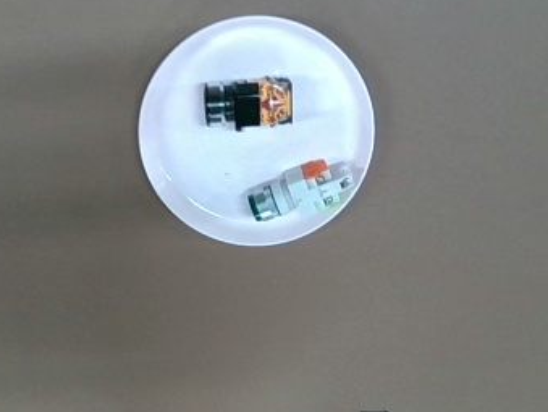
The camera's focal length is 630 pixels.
What's the depth of the spot at x=488, y=136 in this frame in centimeters?
51.7 centimetres

I want to know how far the spot at x=327, y=118 is from the camera. In centimeters, please.
50.2 centimetres

Estimate the camera's range to the spot at x=301, y=396. In centimeters, please.
59.4 centimetres

Calculate the distance from the spot at x=442, y=18 to the spot at x=367, y=102. In centimeters, please.
8.3 centimetres

